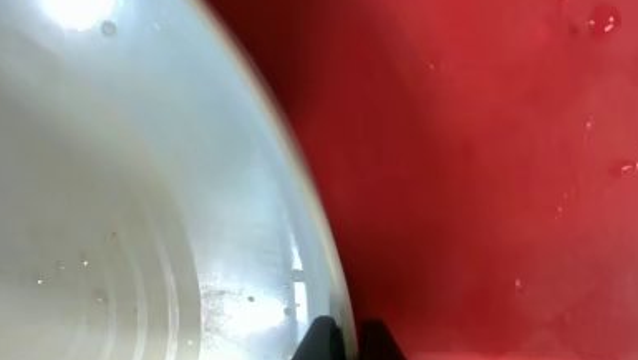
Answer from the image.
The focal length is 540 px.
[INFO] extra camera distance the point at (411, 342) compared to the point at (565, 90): 0.023 m
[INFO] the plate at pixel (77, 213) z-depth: 0.103 m
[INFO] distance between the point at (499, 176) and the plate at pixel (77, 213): 0.076 m
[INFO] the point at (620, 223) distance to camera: 0.083 m
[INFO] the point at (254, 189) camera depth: 0.091 m
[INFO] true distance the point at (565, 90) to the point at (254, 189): 0.052 m
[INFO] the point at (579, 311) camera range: 0.090 m
